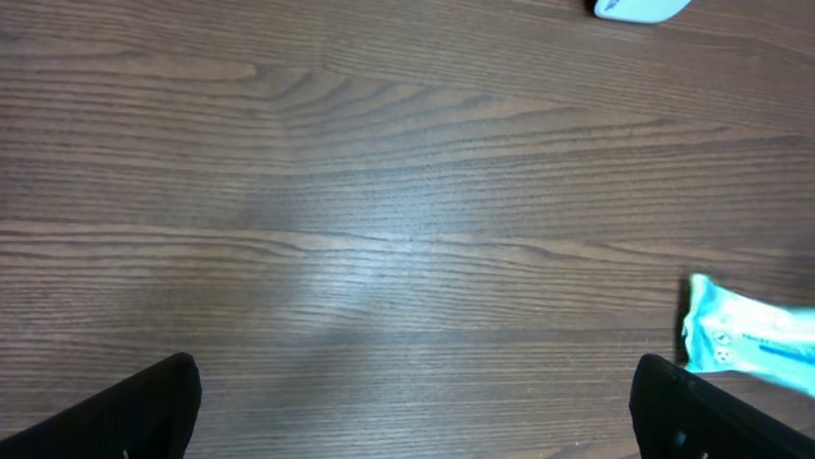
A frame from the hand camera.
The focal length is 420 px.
I need the approach-axis distance from the fingertips to the packet at 751,343.
(A) 10 cm
(B) 21 cm
B
how far left or right do the fingers have to go to be in line with the packet at 751,343
(A) 30 cm left
(B) 30 cm right
B
